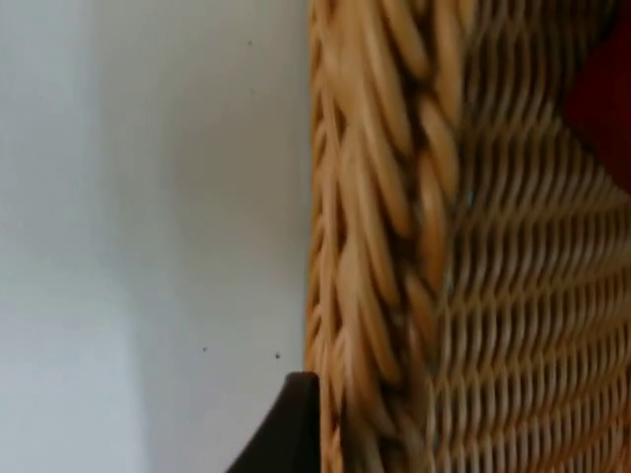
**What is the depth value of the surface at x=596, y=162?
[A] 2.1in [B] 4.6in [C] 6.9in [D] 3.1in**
[C]

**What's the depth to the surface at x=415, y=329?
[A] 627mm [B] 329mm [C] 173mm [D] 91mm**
[D]

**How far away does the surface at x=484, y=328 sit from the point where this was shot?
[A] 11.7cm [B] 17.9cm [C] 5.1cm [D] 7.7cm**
[B]

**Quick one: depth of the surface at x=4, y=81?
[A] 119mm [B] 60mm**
[A]

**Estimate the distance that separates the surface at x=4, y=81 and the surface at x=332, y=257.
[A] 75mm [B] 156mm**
[A]

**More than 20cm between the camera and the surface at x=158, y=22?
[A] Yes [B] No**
[B]

